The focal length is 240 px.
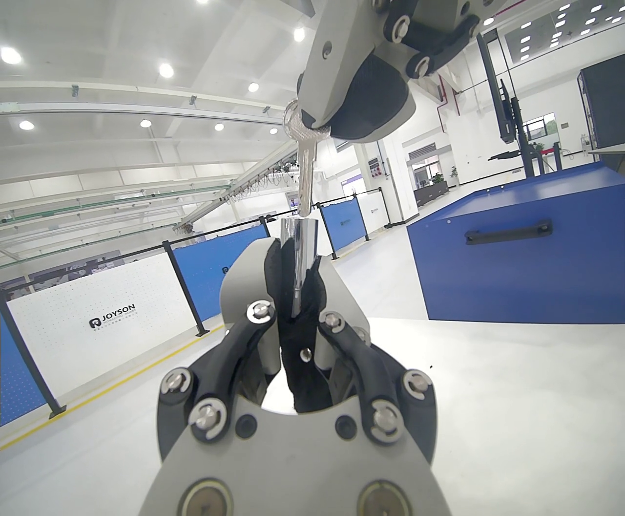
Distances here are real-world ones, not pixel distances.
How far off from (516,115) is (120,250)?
629.3 cm

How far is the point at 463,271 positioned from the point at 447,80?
26.966 ft

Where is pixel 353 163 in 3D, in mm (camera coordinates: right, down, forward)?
(1555, -2817, 6583)

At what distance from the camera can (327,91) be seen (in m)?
0.098

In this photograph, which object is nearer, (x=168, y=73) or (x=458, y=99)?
(x=168, y=73)

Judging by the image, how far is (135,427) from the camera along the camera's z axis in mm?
1481

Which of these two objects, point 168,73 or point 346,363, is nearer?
point 346,363

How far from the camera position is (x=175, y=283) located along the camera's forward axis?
306.9 cm

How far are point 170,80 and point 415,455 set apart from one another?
17.117ft

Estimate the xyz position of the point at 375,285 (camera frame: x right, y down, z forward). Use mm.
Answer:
(875, 257, 2660)

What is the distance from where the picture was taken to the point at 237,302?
0.099m

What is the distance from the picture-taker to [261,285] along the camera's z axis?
0.105m

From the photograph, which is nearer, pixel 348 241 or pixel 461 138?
pixel 348 241

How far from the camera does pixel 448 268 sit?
0.541 m

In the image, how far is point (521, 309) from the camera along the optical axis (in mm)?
448

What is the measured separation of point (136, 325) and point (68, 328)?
0.661 meters

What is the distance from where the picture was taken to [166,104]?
12.858 ft
